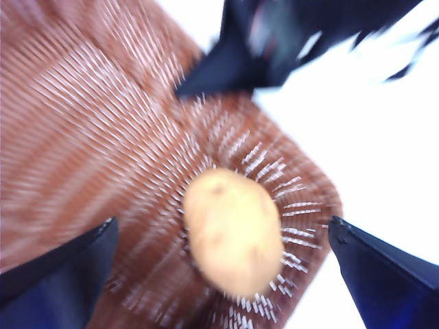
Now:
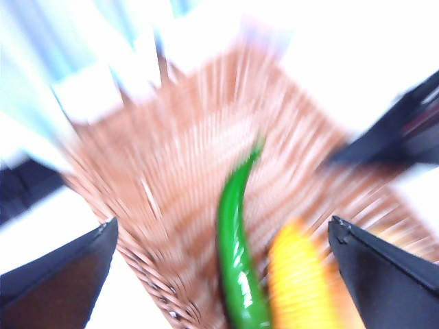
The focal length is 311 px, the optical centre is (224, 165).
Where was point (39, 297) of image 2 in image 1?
on the gripper
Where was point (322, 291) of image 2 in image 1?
on the gripper
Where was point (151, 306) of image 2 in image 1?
on the gripper
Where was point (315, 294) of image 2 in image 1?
on the gripper
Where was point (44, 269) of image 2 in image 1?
on the gripper
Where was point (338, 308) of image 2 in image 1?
on the gripper
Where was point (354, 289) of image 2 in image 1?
on the gripper
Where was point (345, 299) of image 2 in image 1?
on the gripper
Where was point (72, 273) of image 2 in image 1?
on the gripper
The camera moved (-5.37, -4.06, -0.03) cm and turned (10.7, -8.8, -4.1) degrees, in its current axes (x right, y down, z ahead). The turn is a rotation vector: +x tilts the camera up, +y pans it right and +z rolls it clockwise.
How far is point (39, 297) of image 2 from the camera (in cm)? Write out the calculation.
Match in image 1: it moves with the camera, so can't triangulate
Depth: about 5.5 cm
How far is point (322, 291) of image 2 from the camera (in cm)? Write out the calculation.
Match in image 1: it moves with the camera, so can't triangulate
Depth: about 5.7 cm
